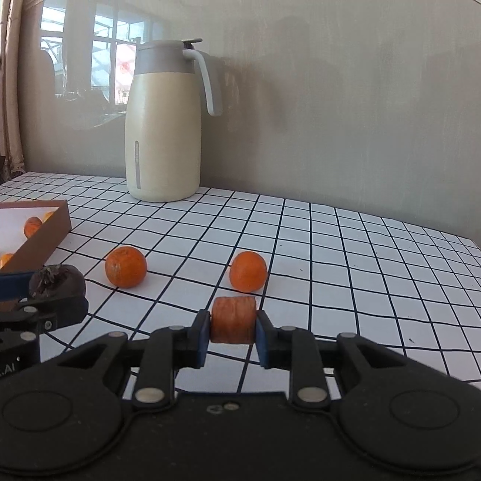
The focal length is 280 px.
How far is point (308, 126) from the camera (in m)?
0.454
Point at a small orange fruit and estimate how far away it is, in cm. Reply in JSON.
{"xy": [126, 266], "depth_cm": 24.8}
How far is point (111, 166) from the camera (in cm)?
59.2
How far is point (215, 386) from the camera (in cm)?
18.0
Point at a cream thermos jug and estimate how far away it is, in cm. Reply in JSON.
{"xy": [163, 115], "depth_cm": 37.8}
